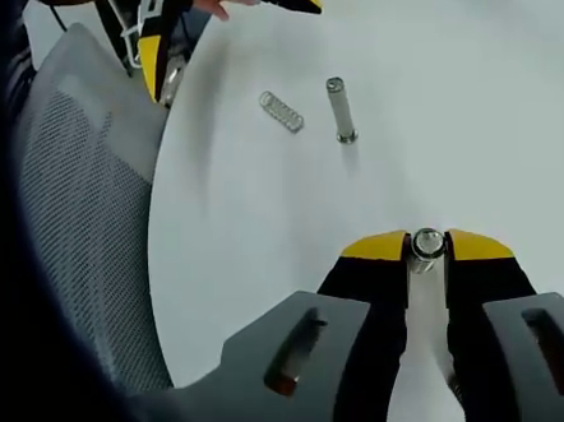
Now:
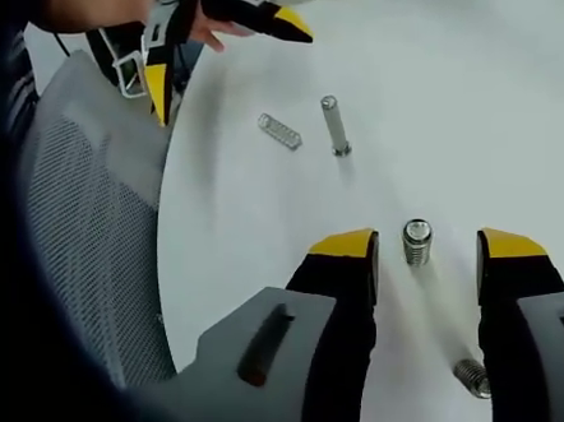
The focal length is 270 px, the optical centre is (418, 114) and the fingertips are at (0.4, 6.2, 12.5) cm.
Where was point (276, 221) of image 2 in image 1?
[272, 209]
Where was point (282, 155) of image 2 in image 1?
[283, 137]
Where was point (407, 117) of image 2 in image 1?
[420, 104]
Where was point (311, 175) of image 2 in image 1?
[313, 161]
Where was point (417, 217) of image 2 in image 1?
[427, 224]
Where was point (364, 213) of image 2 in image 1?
[368, 207]
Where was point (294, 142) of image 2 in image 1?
[296, 124]
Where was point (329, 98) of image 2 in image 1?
[336, 81]
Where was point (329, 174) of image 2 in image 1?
[332, 161]
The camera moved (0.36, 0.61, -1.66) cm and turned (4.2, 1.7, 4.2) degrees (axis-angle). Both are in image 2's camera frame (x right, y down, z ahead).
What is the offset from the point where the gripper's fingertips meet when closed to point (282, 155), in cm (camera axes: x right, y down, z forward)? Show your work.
Match in image 1: (283, 137)
Lens distortion: too large to triangulate
Estimated depth ≈ 21.6 cm
Right of the camera ≈ -12.0 cm
Down from the camera ≈ 3.6 cm
From the fingertips = (right, down, depth) - fingertips = (-12.0, 3.6, 21.6) - (0.4, 6.2, 12.5) = (-12.4, -2.6, 9.1) cm
Would the fingertips close on that exact spot? no
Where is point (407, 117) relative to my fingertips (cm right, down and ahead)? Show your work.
Match in image 1: (420, 104)
Lens distortion: small
Without the rotation = (420, 104) rotated by (-4.2, -1.7, -4.2) degrees = (412, 124)
Disparity in y = 124 - 117 = 7 px, too small to triangulate
Estimated depth ≈ 25.3 cm
Right of the camera = (x - centre x) · depth / focal length = (407 - 418) · 25.3 / 270 = -1.0 cm
Down from the camera = (y - centre y) · depth / focal length = (117 - 114) · 25.3 / 270 = 0.3 cm
From the fingertips = (right, down, depth) - fingertips = (-1.0, 0.3, 25.3) - (0.4, 6.2, 12.5) = (-1.4, -5.9, 12.8) cm
Would the fingertips close on that exact spot? no
